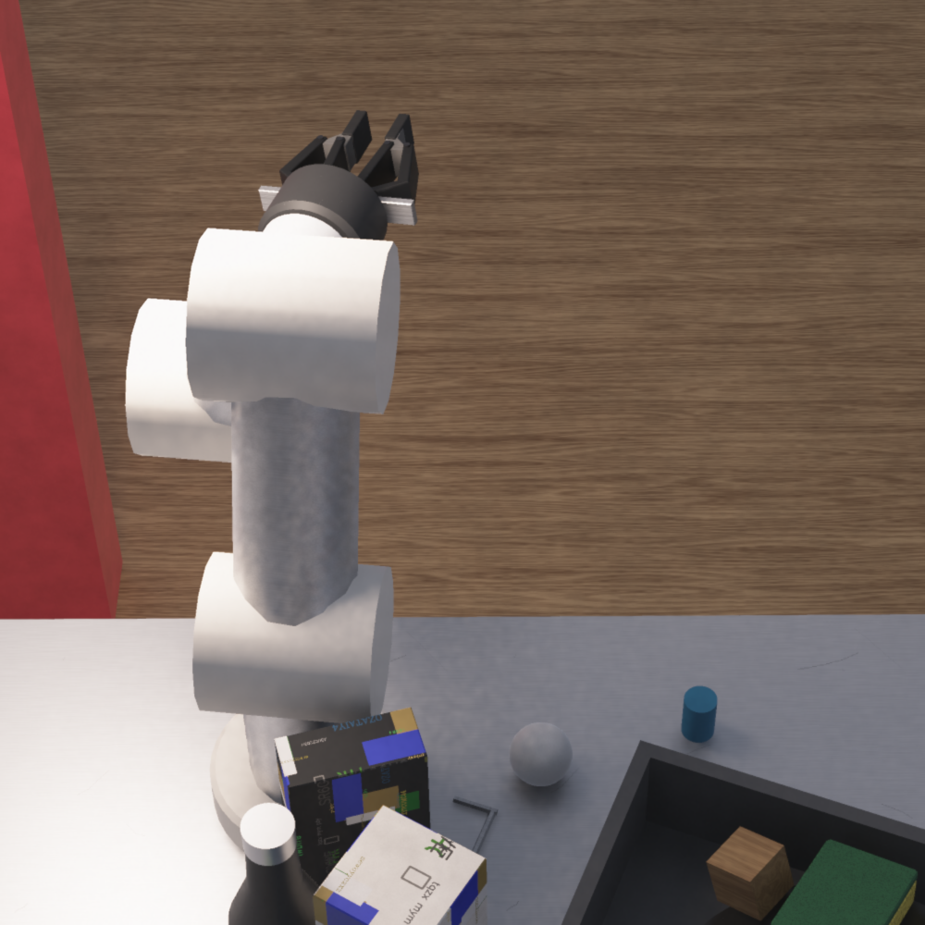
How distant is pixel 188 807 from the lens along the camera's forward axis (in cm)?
158.3

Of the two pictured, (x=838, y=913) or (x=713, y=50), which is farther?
(x=713, y=50)

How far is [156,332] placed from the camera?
1463 mm

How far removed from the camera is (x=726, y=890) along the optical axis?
147.0 cm

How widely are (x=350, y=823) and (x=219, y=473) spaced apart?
1.555 m

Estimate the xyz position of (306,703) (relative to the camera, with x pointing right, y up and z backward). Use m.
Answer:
(-0.095, -0.147, -1.433)

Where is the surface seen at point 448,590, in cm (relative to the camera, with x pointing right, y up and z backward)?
(-1.7, -15.3, -281.1)

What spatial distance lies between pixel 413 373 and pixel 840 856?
65.68 inches

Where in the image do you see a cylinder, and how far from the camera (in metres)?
[698, 714], 1.590 metres

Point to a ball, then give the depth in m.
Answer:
[540,754], 1.562 m

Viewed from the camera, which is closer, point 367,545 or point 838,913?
point 838,913

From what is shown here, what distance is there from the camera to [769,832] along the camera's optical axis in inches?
59.96

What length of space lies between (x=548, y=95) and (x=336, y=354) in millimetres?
2176

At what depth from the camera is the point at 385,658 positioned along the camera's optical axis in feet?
4.877

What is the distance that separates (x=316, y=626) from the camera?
4.658 feet

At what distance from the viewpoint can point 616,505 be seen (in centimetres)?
289.9

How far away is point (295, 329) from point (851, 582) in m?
1.602

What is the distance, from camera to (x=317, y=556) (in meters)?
1.404

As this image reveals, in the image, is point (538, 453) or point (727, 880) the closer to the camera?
point (727, 880)
